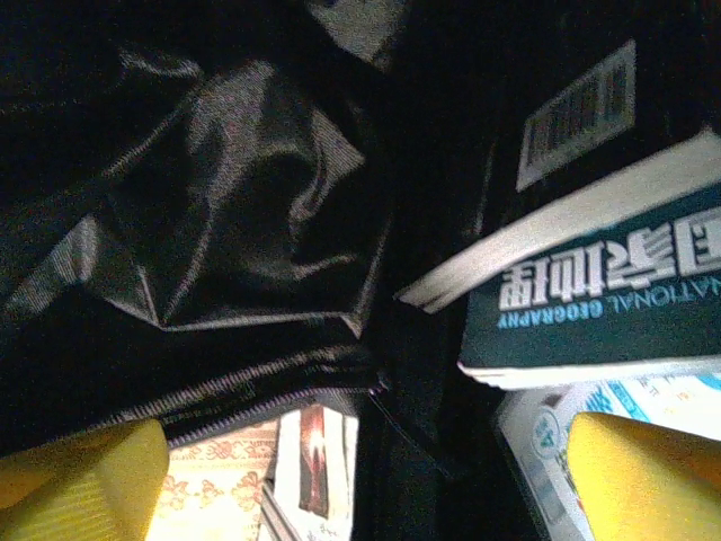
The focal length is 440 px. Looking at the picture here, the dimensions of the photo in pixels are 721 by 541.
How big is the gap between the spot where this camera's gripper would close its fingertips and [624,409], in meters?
0.119

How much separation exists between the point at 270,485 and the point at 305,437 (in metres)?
0.222

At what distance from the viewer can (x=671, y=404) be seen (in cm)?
15.7

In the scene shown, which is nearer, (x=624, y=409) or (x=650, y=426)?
(x=650, y=426)

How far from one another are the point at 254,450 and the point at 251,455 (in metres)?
0.010

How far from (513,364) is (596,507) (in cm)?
6.6

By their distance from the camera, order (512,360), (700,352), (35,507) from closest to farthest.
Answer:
1. (35,507)
2. (700,352)
3. (512,360)

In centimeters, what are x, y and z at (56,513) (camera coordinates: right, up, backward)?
(-4.3, -3.4, -6.2)

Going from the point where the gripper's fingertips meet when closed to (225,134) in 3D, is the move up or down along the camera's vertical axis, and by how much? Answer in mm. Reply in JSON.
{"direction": "up", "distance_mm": 82}

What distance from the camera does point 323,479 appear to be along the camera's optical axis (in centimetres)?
48.5

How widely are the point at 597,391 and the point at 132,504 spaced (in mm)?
162

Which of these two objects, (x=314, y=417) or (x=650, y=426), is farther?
(x=314, y=417)

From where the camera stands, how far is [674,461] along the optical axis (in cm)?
6.9

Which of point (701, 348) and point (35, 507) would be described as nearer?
point (35, 507)

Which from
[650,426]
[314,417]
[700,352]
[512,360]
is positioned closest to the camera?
[650,426]

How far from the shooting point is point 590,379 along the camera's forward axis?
13.3 cm

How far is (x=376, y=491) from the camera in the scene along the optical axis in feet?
0.589

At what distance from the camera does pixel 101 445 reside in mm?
77

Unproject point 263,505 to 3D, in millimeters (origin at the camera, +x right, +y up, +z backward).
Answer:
(-174, -406, -754)

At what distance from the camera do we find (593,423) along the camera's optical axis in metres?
0.085

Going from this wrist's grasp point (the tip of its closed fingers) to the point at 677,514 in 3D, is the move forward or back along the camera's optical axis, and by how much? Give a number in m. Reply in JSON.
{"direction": "back", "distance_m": 0.030}

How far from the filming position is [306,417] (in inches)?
22.95

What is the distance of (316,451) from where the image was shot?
0.531 meters

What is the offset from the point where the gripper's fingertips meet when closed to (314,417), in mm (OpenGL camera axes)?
(-63, -149, -458)

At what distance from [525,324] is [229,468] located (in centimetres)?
73.7

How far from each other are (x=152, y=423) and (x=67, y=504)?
2.5 cm

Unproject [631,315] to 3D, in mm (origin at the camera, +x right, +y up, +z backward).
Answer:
(76, -13, -124)
